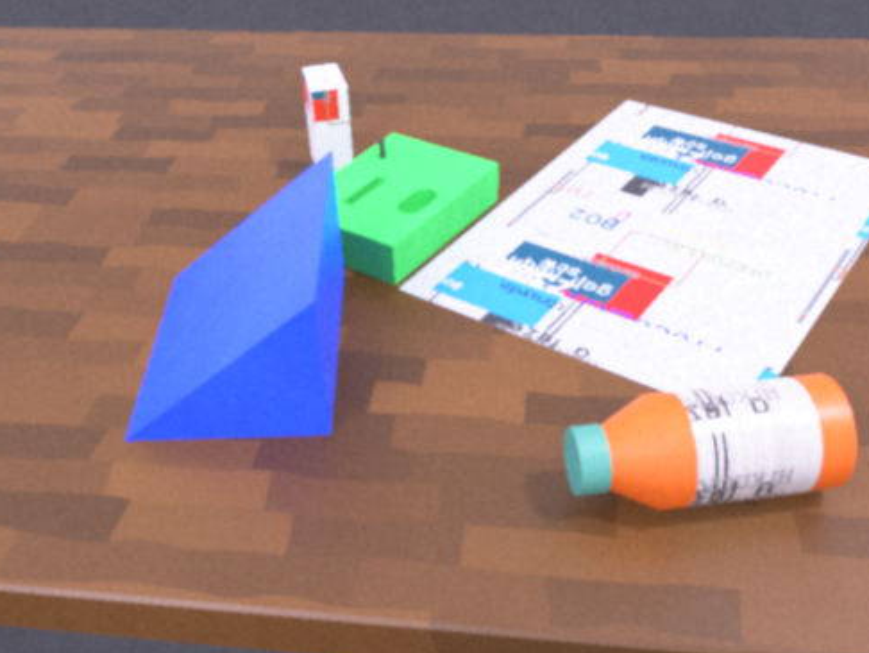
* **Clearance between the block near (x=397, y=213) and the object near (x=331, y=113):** 0.02 m
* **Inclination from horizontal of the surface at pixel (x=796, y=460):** 70 degrees
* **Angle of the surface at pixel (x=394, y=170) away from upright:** 89 degrees
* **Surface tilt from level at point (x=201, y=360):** 38 degrees
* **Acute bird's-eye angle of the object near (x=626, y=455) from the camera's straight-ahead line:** 82 degrees
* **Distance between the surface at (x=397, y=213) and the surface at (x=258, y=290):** 0.14 m
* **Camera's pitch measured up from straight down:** 53 degrees
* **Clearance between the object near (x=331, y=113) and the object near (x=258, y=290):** 0.12 m
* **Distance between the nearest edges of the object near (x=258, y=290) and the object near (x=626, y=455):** 0.11 m
